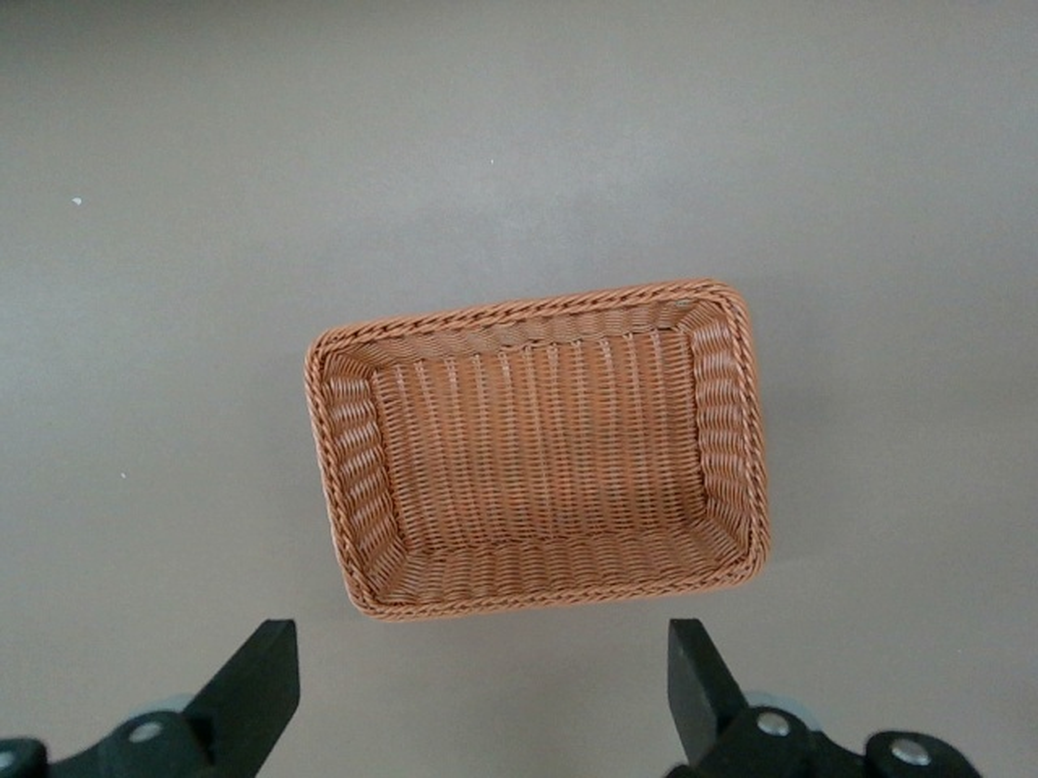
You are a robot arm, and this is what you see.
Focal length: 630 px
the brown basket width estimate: 23.9 cm.
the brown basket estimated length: 34.1 cm.
